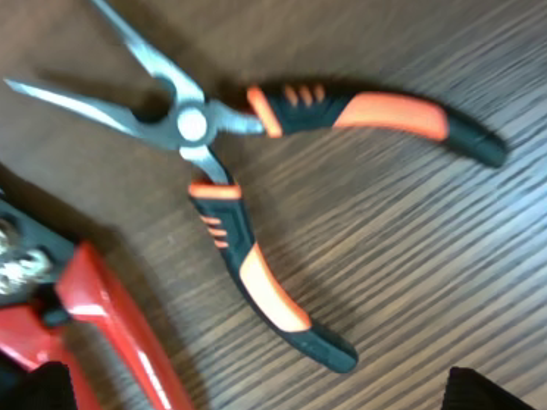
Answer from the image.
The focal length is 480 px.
Checking the point at (46, 87) against the point at (222, 341), the one with less depth is the point at (46, 87).
The picture puts the point at (44, 375) at a depth of 8.2 cm.
The scene depth at the point at (9, 53) is 15.8 cm.
By my estimate, the point at (196, 340) is 18.9 cm from the camera.
The camera sees the point at (136, 169) at a depth of 17.1 cm.
A straight line from the point at (44, 375) to the point at (196, 340) would be 10.9 cm long.
The distance of the point at (46, 87) from the point at (222, 341) is about 11.5 cm.
